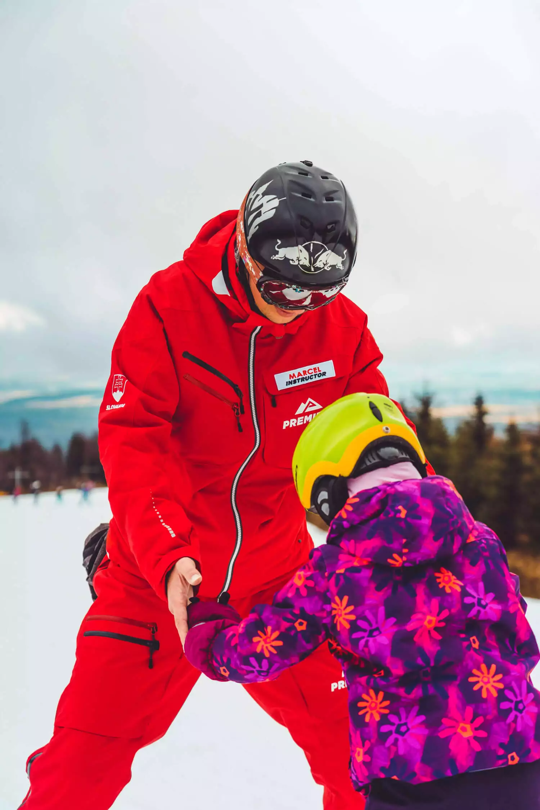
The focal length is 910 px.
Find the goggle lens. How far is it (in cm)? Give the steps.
Position in the image: (297, 295)
Opposite edges: (259, 292), (335, 296)
Span in pixels = sqrt((335 - 259)**2 + (296 - 292)**2) = 76 px
Real span ~ 14.6 cm
Depth = focal length * real span / span in pixels = 910 * 14.6 / 76 = 174.8 cm
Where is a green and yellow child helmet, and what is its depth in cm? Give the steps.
Position in the image: (350, 449)
Opposite edges: (295, 486), (401, 413)
Span in pixels = sqrt((401 - 295)**2 + (486 - 413)**2) = 129 px
Real span ~ 21.1 cm
Depth = focal length * real span / span in pixels = 910 * 21.1 / 129 = 148.8 cm
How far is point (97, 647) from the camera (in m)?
1.786
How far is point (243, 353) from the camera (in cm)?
185.8
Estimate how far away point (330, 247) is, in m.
1.735
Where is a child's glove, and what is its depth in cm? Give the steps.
Position in the image: (206, 633)
Opposite edges: (199, 669), (214, 602)
Span in pixels = sqrt((214 - 199)**2 + (669 - 602)**2) = 69 px
Real span ~ 11.7 cm
Depth = focal length * real span / span in pixels = 910 * 11.7 / 69 = 154.3 cm
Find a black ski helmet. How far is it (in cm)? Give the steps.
Position in the image: (298, 227)
Opposite edges: (265, 172), (334, 283)
Span in pixels = sqrt((334 - 265)**2 + (283 - 172)**2) = 131 px
Real span ~ 25.0 cm
Depth = focal length * real span / span in pixels = 910 * 25.0 / 131 = 173.7 cm
